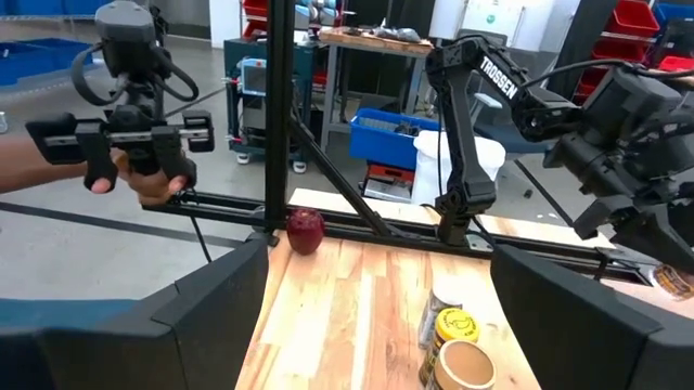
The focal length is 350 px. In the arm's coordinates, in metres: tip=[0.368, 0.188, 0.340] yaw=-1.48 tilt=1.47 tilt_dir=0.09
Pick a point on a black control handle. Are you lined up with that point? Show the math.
Black control handle: at (125, 129)
Where the gripper would land if lowered straight down: below the picture
Gap right in the picture ~ -0.239 m
Gap up in the picture ~ 0.262 m
Picture right, in the arm's axes = (cos(yaw), sin(yaw)) = (cos(-1.48), sin(-1.48)) = (0.091, -0.996)
Picture up, in the arm's axes = (-sin(yaw), cos(yaw)) = (0.996, 0.091)
Move = gap right * picture right + gap up * picture up = -0.239 * (0.091, -0.996) + 0.262 * (0.996, 0.091) = (0.239, 0.262) m
Target = tip + move = (0.368, 0.188) + (0.239, 0.262) = (0.607, 0.450) m
Length of the move = sqrt(0.239**2 + 0.262**2) = 0.355 m
Lined up (within 0.02 m)? 0.355 >= 0.02, so no
